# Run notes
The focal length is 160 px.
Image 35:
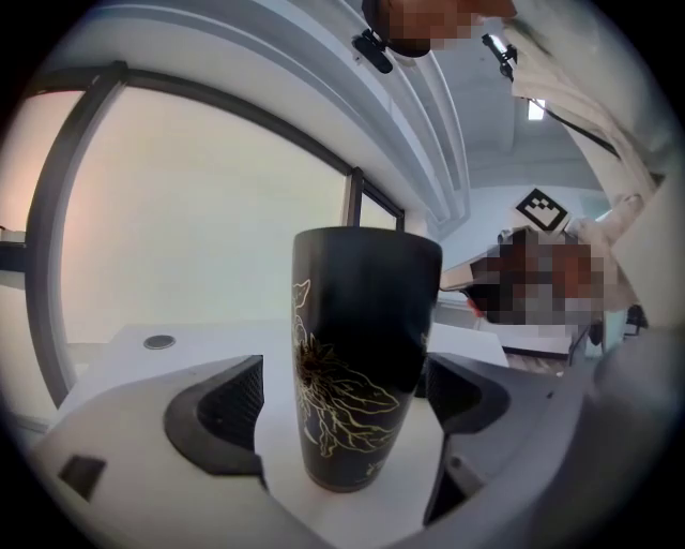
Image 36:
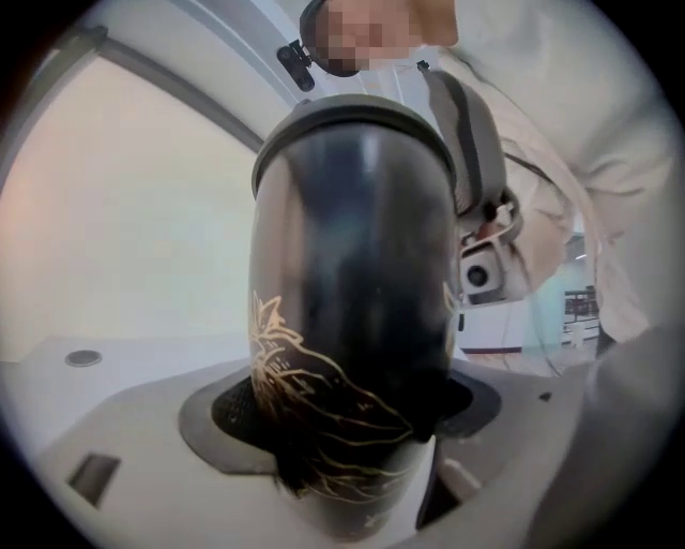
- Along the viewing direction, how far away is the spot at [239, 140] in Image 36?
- 27.8 inches
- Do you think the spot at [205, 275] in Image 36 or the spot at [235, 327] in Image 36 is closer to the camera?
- the spot at [205, 275] in Image 36
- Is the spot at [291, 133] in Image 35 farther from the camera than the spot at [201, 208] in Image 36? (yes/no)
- yes
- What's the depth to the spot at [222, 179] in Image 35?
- 24.2 inches
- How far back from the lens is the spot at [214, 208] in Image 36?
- 25.6 inches
